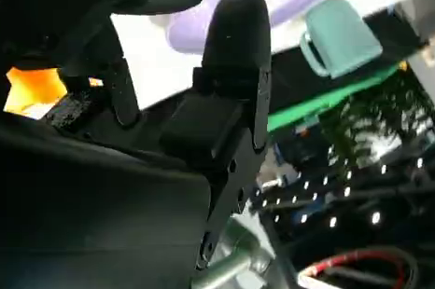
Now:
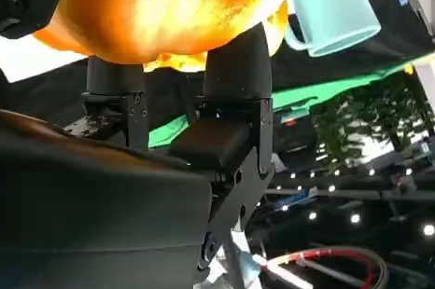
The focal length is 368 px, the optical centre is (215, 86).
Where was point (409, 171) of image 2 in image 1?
[420, 162]
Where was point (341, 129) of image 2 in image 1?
[347, 131]
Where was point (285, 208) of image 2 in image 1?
[304, 218]
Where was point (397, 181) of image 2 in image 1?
[410, 174]
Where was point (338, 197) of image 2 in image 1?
[354, 199]
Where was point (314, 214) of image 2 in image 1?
[334, 220]
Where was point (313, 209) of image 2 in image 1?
[332, 214]
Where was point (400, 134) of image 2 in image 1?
[405, 128]
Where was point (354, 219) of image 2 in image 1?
[374, 219]
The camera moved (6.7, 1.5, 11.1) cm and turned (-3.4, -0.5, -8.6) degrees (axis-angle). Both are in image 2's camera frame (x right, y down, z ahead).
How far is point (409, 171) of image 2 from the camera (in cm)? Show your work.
In image 1: (420, 162)
Lens distortion: small
Without the rotation = (420, 162) rotated by (3.4, 0.5, 8.6) degrees = (410, 170)
Disparity in x = 410 - 409 = 1 px, too small to triangulate
Depth ≈ 398.7 cm
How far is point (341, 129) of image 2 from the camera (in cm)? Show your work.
In image 1: (347, 131)
Lens distortion: small
Without the rotation = (347, 131) rotated by (3.4, 0.5, 8.6) degrees = (343, 129)
Disparity in x = 343 - 341 = 2 px, too small to triangulate
Depth ≈ 406.1 cm
